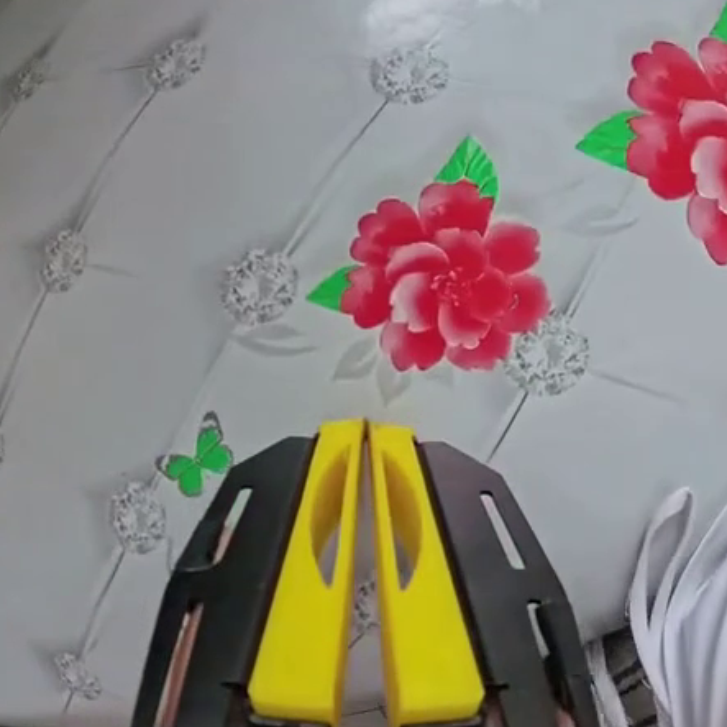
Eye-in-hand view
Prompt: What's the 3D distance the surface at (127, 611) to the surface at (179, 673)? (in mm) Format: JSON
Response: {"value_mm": 164}

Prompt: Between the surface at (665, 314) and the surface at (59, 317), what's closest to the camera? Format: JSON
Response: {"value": "surface at (665, 314)"}

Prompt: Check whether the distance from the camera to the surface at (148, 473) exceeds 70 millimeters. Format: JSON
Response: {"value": true}

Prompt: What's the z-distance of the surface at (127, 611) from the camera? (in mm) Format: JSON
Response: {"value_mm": 181}

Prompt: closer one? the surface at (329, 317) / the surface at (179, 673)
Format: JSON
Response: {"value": "surface at (179, 673)"}

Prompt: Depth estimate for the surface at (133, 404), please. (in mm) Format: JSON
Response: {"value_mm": 190}

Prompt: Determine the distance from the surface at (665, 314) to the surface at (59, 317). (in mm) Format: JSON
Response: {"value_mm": 270}

